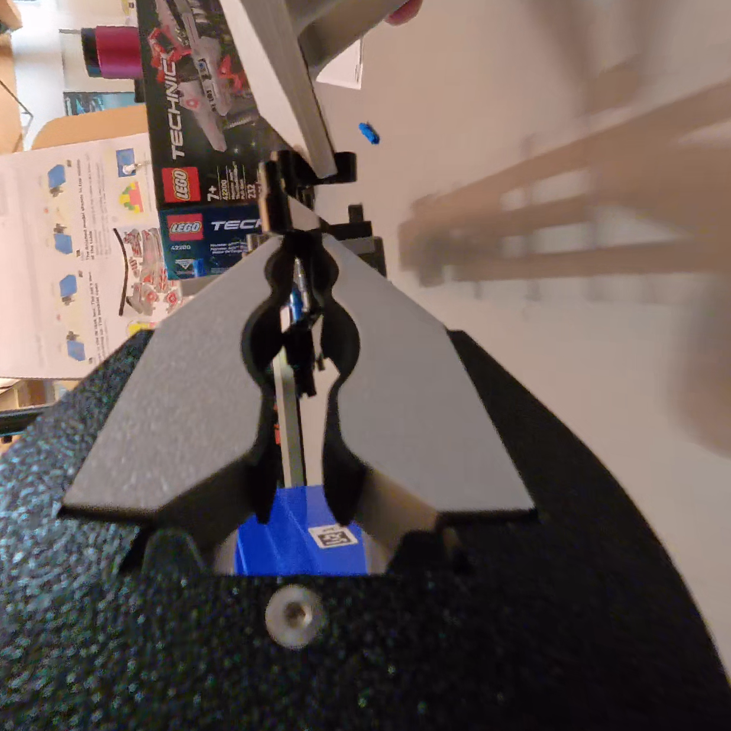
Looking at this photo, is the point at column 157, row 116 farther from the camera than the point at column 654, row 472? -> yes
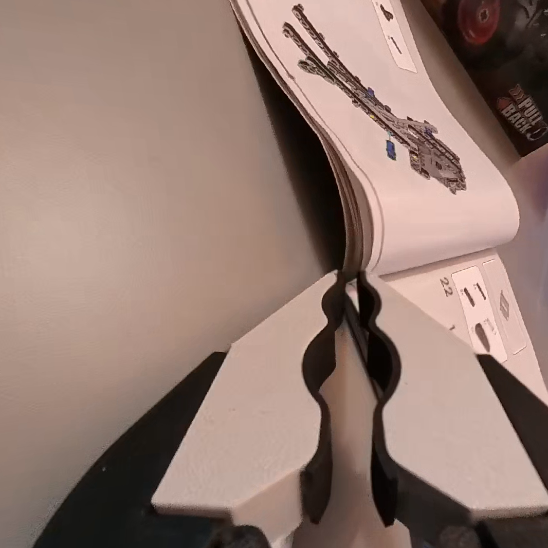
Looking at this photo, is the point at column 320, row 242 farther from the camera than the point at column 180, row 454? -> yes
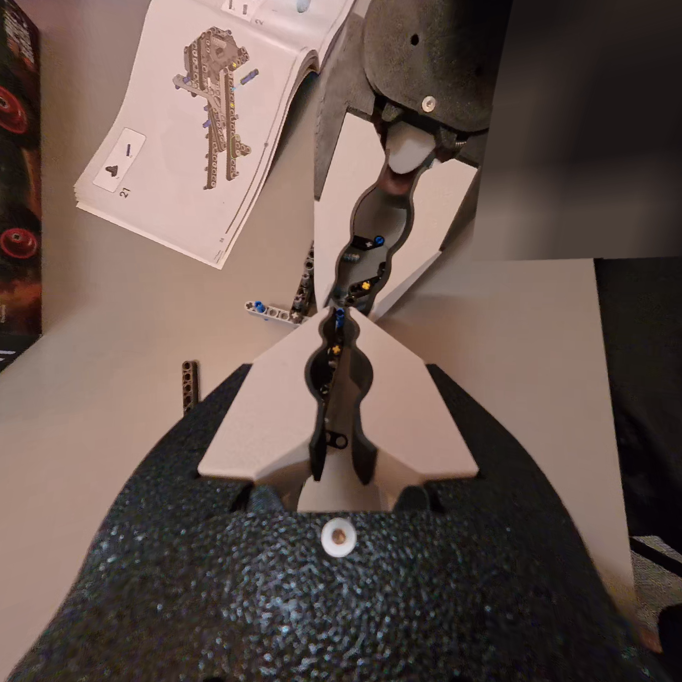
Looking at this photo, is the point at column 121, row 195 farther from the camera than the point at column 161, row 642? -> yes
